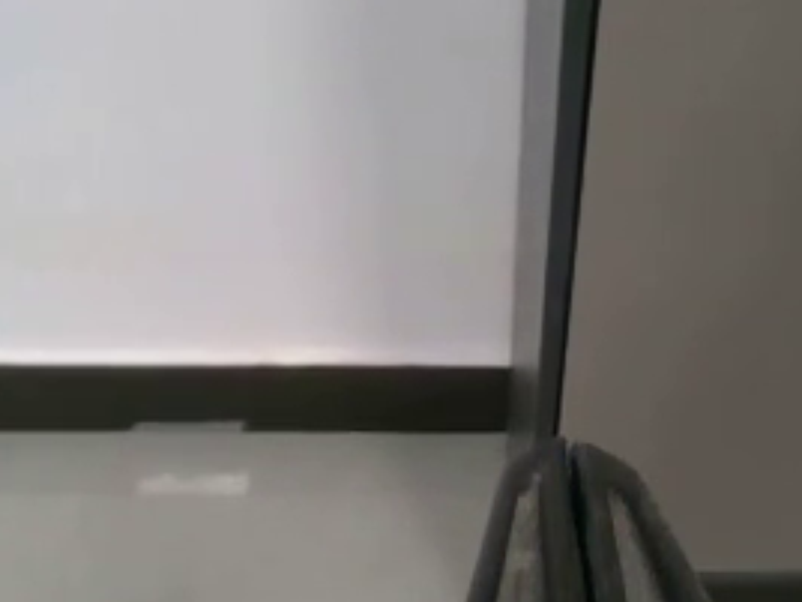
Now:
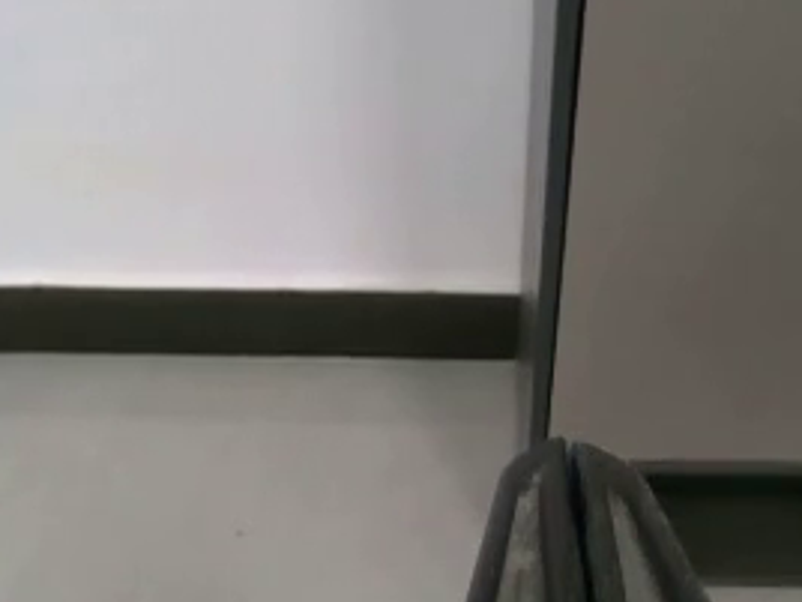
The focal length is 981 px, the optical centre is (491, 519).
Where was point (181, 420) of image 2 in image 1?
[150, 506]
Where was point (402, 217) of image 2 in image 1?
[386, 288]
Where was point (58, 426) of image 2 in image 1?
[18, 514]
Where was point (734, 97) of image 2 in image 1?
[760, 214]
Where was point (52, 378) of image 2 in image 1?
[12, 459]
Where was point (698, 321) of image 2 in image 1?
[714, 441]
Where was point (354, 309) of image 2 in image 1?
[336, 383]
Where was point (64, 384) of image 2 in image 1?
[25, 466]
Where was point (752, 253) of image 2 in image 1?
[776, 372]
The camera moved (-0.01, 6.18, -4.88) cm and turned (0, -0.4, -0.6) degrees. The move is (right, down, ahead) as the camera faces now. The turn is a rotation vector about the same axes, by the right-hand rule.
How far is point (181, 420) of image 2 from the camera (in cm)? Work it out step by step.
Same point in image 1: (150, 506)
Lens distortion: small
Without the rotation = (150, 506) rotated by (0, 0.4, 0.6) degrees = (158, 503)
Shift in y = 503 − 420 = 83 px
Pixels from centre = 503 − 519 = -16 px
Depth = (focal length × move down − pixels from centre × move ahead) / shift = (981 × 6.18 − (-16) × (-4.88)) / 83 = (6062.58 − 78.08) / 83 = 5984.5 / 83 = 72.1 cm
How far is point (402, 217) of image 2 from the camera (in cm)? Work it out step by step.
Same point in image 1: (386, 288)
Lens distortion: small
Without the rotation = (386, 288) rotated by (0, 0.4, 0.6) degrees = (395, 287)
Shift in y = 287 − 217 = 70 px
Pixels from centre = 287 − 519 = -232 px
Depth = (focal length × move down − pixels from centre × move ahead) / shift = (981 × 6.18 − (-232) × (-4.88)) / 70 = (6062.58 − 1132.16) / 70 = 4930.42 / 70 = 70.4 cm
